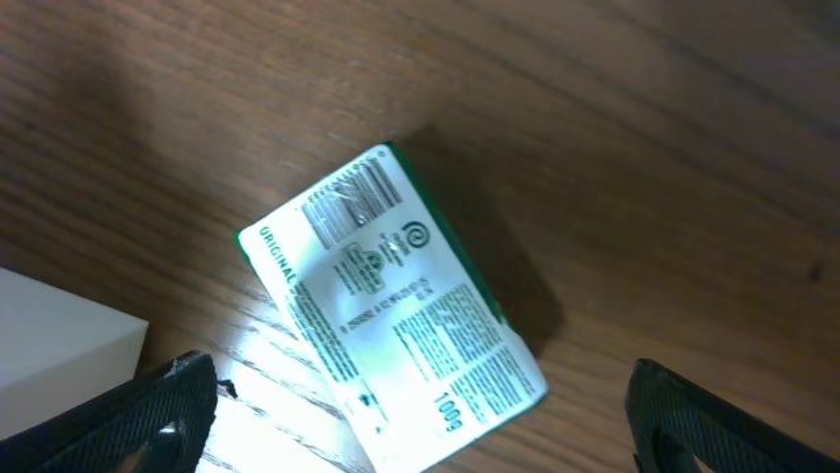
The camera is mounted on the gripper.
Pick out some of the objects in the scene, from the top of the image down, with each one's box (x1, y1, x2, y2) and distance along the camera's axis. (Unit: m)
- white soap bar package: [238, 145, 547, 473]; 0.117 m
- white box: [0, 268, 147, 439]; 0.123 m

